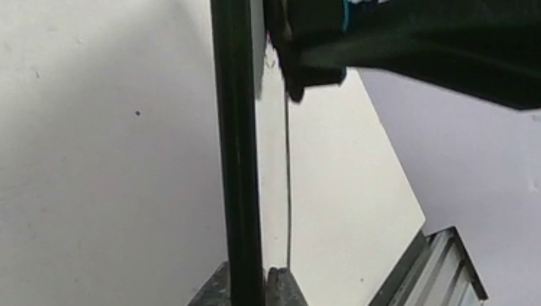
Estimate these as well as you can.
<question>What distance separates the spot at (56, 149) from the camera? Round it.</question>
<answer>29 cm</answer>
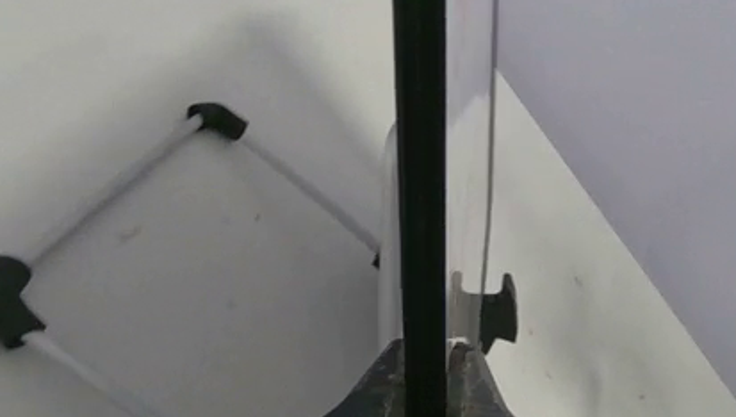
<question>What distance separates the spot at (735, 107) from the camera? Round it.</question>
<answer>70 cm</answer>
